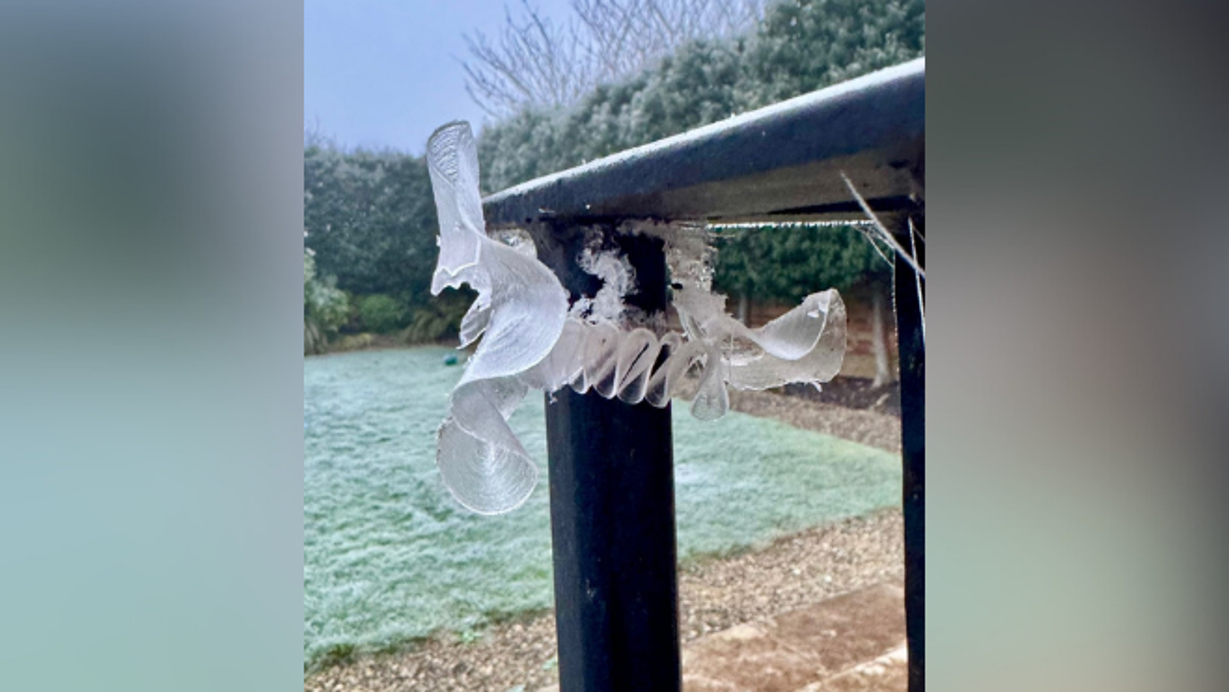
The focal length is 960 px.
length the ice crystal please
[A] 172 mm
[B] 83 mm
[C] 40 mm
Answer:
A
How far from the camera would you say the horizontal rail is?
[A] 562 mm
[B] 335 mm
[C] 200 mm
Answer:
B
